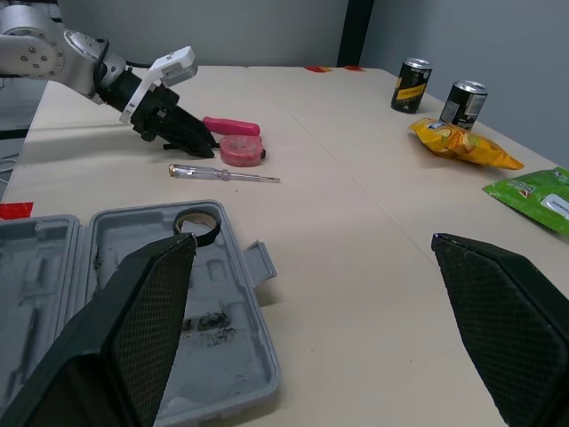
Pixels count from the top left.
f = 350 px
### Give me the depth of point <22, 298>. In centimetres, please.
24

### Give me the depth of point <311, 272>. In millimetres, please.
300

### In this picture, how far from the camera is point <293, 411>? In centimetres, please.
21

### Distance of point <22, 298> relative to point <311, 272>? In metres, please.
0.22

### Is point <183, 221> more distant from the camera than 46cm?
No

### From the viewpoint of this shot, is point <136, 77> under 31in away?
Yes

